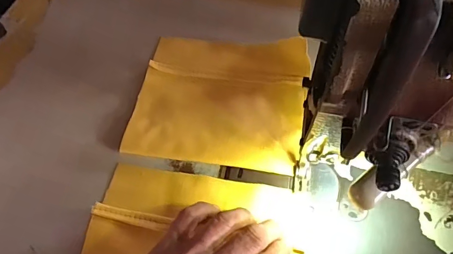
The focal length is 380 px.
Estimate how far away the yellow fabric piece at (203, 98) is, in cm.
39.7
